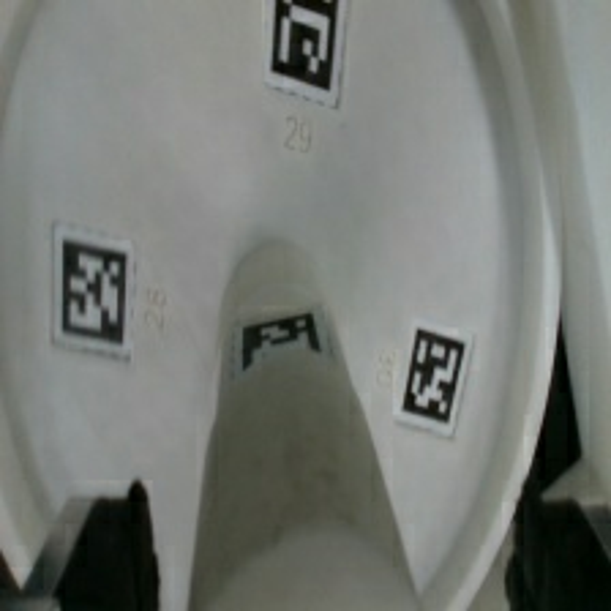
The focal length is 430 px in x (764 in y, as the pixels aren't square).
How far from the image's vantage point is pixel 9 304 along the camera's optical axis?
14.4 centimetres

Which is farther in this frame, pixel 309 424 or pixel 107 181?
pixel 107 181

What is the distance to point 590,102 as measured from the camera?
13.7cm

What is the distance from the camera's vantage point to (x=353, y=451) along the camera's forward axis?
3.30 inches

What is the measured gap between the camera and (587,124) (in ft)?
0.454

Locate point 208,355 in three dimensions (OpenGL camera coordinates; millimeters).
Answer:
(-37, -12, -158)

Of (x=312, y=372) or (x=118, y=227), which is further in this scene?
(x=118, y=227)

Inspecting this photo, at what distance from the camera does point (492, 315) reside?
0.169 metres

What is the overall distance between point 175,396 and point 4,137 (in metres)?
0.072

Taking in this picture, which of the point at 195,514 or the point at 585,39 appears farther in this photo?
the point at 195,514

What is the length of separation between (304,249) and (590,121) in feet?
0.314

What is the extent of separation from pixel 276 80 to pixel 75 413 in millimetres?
98

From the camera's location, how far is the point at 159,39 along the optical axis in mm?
135

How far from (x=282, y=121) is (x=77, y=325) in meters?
0.081

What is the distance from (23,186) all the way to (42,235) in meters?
0.010

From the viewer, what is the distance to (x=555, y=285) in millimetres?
156

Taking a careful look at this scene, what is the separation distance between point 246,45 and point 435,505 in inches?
5.09

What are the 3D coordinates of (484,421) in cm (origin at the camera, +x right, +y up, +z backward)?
(7.2, -2.8, -17.8)

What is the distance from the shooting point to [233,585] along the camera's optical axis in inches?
2.54

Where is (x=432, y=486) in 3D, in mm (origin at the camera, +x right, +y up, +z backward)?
(52, -44, -183)

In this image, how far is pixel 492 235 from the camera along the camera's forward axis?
0.534 ft

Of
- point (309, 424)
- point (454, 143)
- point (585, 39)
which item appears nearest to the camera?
point (309, 424)

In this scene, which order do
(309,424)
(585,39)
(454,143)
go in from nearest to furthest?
(309,424), (585,39), (454,143)
